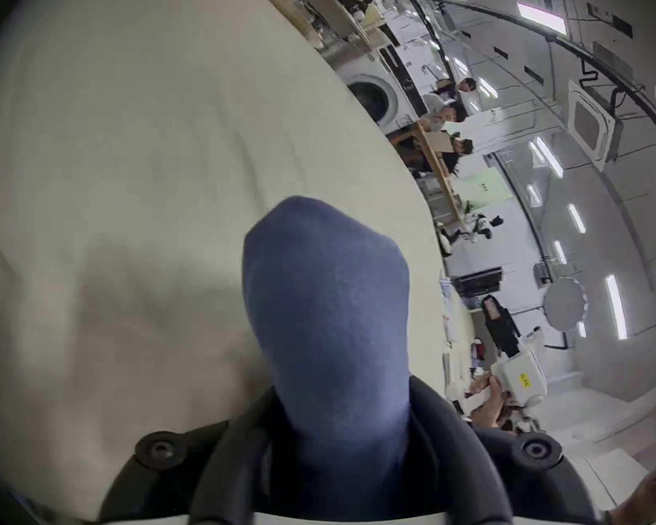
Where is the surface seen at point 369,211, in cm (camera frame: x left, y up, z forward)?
(-9.5, 11.7, 51.0)

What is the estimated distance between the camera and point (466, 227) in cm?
386.5

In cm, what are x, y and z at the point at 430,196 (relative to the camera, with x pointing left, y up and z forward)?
(-229.2, 149.1, 471.3)

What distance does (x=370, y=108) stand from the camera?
1288 mm

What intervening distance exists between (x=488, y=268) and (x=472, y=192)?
1861 millimetres

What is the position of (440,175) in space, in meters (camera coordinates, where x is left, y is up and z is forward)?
(-0.962, 0.762, 1.739)

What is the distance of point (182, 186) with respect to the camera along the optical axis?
0.170 meters

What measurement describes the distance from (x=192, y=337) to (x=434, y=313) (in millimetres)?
803

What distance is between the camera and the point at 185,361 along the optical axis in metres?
0.142

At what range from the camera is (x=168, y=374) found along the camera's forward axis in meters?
0.128

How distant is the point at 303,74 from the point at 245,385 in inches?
24.40

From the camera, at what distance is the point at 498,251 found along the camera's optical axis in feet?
15.053

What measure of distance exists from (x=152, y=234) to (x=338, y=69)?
1428 mm

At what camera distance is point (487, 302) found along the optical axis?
1.164 feet

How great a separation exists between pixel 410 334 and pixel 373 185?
1.307ft

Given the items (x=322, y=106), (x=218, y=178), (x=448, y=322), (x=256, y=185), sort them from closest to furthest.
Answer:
(x=218, y=178), (x=256, y=185), (x=322, y=106), (x=448, y=322)

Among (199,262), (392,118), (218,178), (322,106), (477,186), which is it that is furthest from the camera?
(477,186)

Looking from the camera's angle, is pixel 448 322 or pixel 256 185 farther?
pixel 448 322

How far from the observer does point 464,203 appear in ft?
14.291

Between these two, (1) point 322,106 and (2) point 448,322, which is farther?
(2) point 448,322

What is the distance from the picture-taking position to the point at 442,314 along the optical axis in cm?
90.0

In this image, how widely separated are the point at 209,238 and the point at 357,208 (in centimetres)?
32.8
